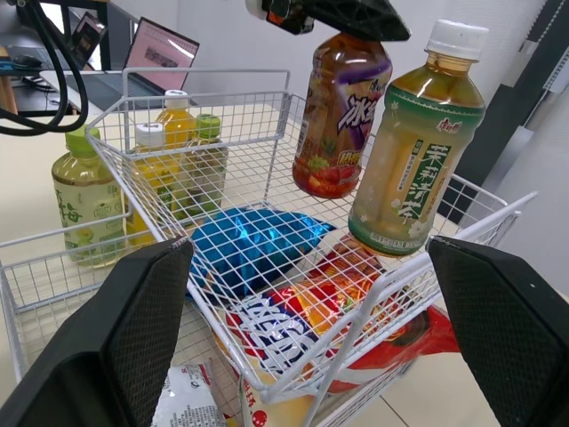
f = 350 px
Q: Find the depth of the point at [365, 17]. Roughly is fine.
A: 0.23 meters or so.
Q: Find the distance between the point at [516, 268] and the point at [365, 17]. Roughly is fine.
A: About 0.21 meters apart.
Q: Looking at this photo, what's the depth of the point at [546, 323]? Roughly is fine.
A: I'd say 0.06 meters.
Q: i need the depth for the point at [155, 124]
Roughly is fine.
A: Approximately 0.35 meters.
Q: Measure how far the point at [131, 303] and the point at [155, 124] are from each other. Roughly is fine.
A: Roughly 0.32 meters in a straight line.
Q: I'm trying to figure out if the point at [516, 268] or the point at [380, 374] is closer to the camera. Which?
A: The point at [516, 268] is the nearer one.
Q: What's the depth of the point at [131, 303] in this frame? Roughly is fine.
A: Depth: 0.06 meters.
